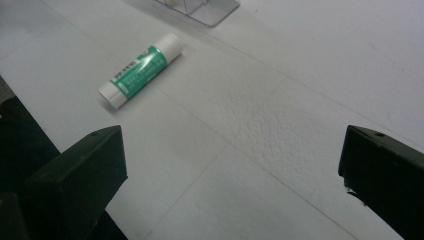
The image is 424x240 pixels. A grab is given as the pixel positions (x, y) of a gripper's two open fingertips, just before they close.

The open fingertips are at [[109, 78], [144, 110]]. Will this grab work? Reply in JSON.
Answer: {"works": true}

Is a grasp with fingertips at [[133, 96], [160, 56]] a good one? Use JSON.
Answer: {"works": false, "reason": "too_narrow"}

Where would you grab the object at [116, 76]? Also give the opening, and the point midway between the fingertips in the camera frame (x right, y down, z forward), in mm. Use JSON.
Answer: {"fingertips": [[124, 63], [158, 100]], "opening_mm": 70, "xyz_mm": [-74, -41, 228]}

